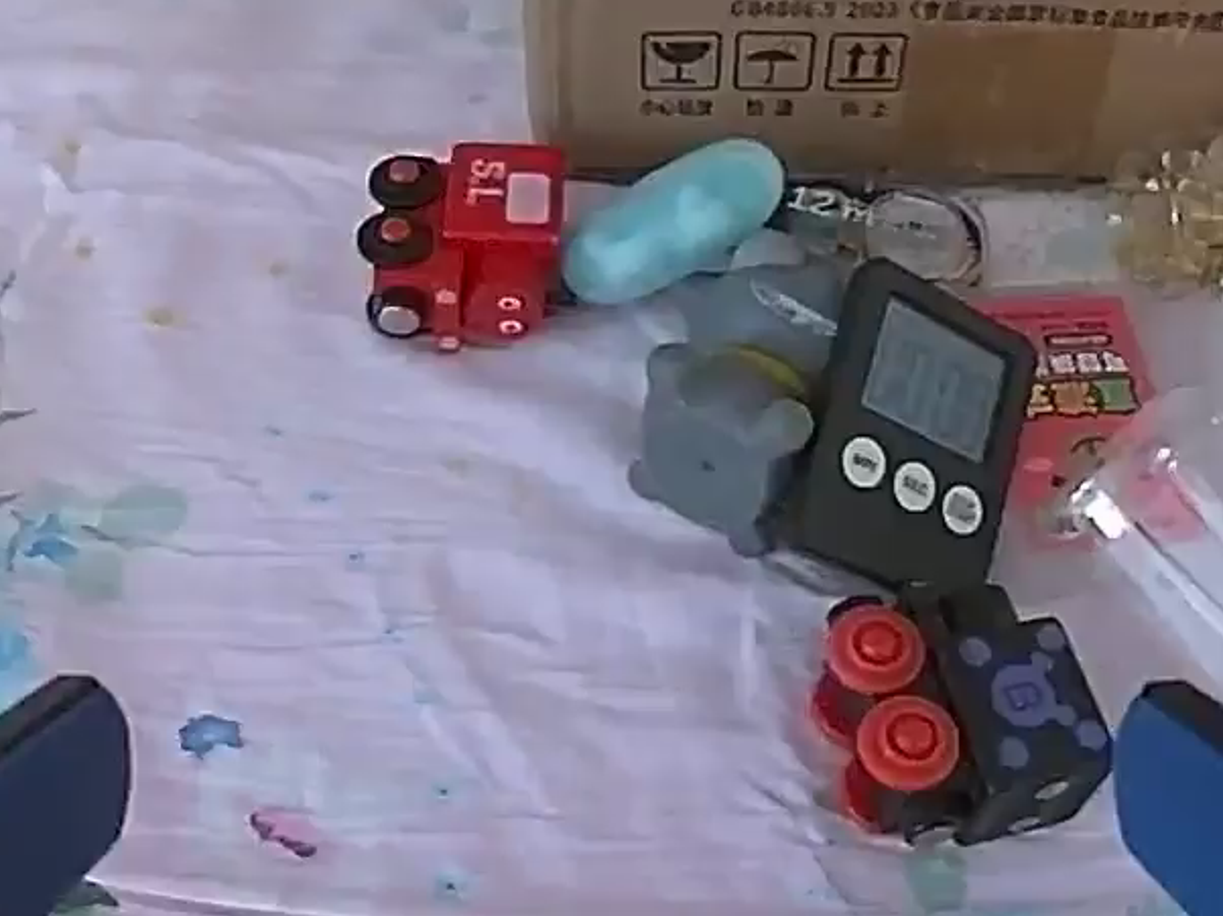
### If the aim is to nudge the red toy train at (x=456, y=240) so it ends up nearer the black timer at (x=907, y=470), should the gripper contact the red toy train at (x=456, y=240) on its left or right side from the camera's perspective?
left

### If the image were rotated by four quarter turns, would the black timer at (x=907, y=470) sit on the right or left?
right

